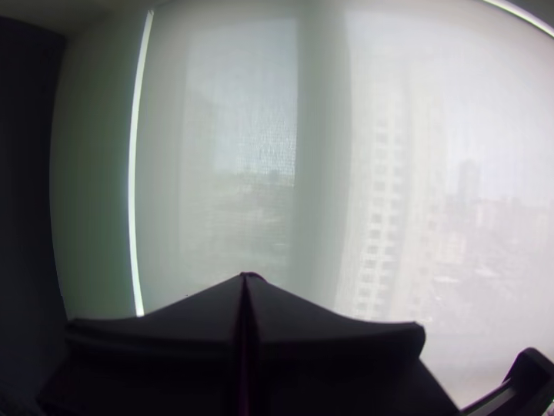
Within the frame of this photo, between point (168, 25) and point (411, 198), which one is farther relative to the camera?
point (168, 25)

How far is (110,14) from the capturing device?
0.660 m

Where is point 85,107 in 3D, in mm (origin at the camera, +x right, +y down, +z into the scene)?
(-694, -383, 741)

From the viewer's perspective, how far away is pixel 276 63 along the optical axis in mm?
575

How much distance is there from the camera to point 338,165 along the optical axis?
22.21 inches

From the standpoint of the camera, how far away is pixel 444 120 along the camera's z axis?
1.610ft

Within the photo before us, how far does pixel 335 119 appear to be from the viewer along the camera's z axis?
0.555 metres

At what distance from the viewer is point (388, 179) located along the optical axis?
538 millimetres

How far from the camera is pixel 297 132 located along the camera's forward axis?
22.78 inches

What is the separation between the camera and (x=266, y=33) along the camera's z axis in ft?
1.877

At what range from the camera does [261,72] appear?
0.586m

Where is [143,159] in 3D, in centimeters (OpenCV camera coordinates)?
(-37.7, -14.0, 68.1)

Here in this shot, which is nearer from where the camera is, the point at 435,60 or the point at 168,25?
the point at 435,60

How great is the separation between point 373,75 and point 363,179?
24.1cm

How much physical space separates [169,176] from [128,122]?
24.5 centimetres

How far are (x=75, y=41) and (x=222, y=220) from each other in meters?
1.040

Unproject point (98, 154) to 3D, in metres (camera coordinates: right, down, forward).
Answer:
(-0.593, -0.186, 0.732)

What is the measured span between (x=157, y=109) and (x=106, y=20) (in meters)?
0.558

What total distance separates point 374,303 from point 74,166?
3.527 feet

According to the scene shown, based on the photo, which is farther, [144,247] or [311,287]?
[144,247]

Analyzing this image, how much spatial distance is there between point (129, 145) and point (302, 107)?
513mm
